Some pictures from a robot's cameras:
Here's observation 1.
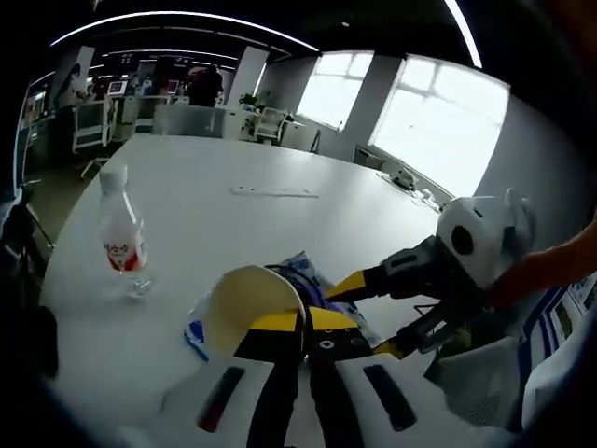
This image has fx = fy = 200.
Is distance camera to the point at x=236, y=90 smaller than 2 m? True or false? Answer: false
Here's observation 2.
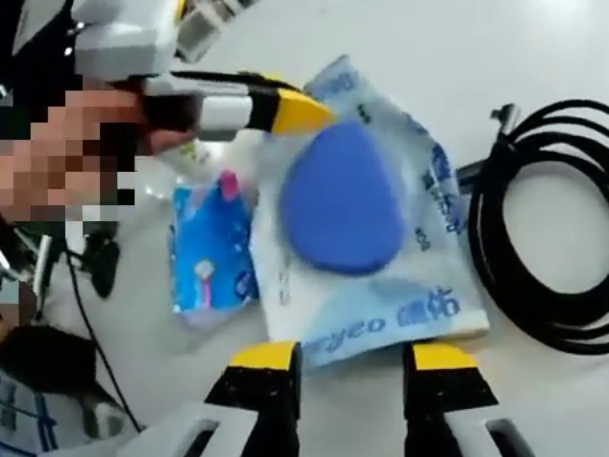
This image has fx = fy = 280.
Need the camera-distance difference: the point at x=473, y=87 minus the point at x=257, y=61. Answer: Estimated -0.236 m.
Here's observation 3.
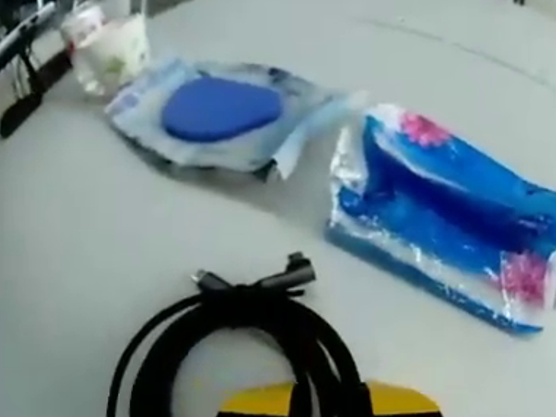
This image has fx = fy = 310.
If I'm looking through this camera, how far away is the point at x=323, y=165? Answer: The depth is 0.188 m.
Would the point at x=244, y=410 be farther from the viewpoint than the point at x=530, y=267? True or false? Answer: false
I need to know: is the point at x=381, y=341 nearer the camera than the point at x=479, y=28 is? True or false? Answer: true
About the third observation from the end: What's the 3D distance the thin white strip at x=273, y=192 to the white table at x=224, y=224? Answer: It comes to 0.226 m.
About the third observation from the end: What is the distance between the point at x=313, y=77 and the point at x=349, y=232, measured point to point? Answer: Just about 4.716 m.
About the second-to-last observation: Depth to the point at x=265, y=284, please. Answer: Maybe 0.171 m.
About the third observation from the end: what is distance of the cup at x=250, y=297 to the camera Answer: I'd say 0.107 m.
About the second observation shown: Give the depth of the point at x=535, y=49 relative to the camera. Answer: It's about 0.127 m away.
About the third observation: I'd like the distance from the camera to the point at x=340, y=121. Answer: The point at x=340, y=121 sits about 0.212 m away.
